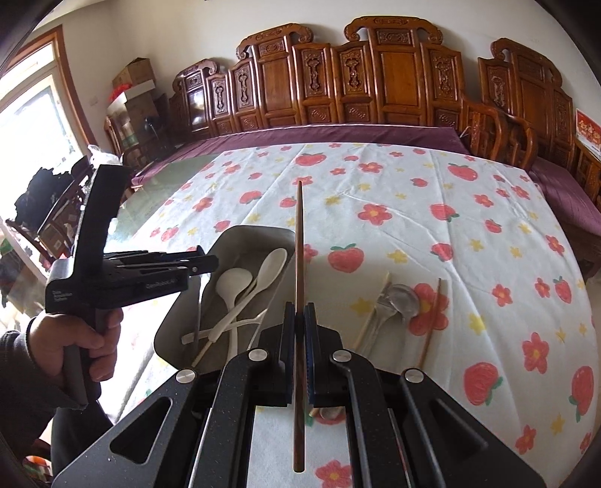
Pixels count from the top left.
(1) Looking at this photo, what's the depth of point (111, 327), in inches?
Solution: 5.6 in.
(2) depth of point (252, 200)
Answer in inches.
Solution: 18.5 in.
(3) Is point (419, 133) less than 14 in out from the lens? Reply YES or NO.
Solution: NO.
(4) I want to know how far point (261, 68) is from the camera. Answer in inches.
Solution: 42.1 in.
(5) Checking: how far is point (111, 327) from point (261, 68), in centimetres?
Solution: 151.5 cm.
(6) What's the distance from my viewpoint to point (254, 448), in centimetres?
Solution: 16.6 cm.
